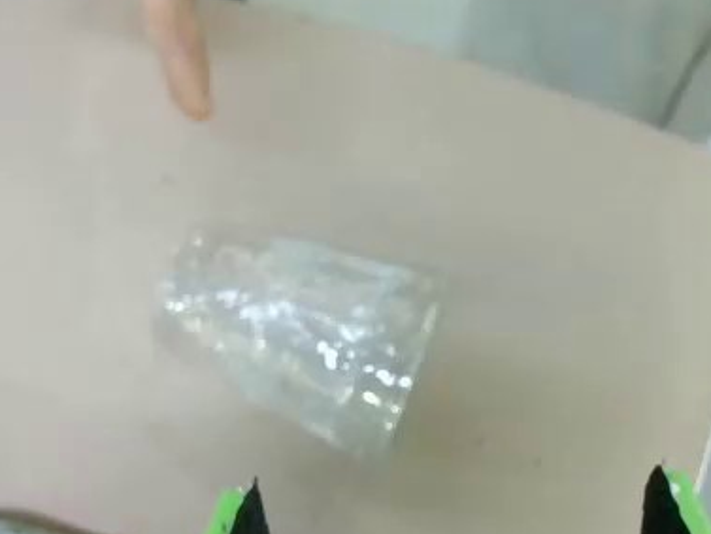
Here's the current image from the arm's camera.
* **the cup at (298,344) to the point at (464,310) straight line (cm):** 8.0
* **the cup at (298,344) depth from viewpoint (cm):** 31.7
* **camera depth of the point at (464,310) (cm):** 32.7
* **nearest pick (the point at (370,4), the point at (82,478)):** point at (82,478)
